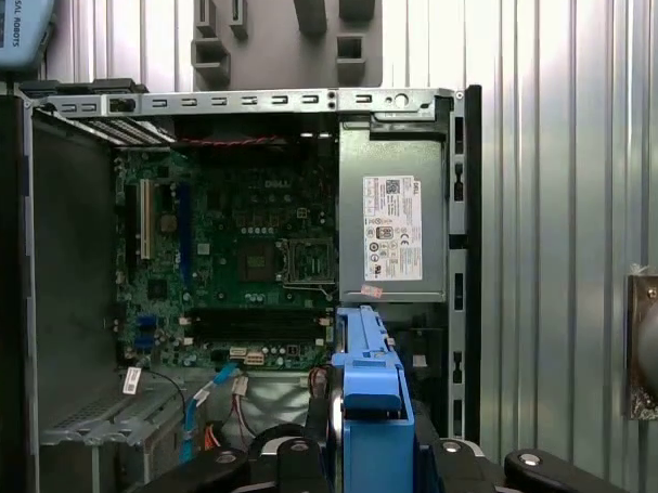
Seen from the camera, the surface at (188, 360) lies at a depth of 467 mm.
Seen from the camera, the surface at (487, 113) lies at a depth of 470 mm.
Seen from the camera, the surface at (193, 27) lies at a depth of 471 mm.
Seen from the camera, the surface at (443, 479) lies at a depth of 95 mm.
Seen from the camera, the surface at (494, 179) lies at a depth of 470 mm.
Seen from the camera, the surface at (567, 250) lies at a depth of 465 mm.
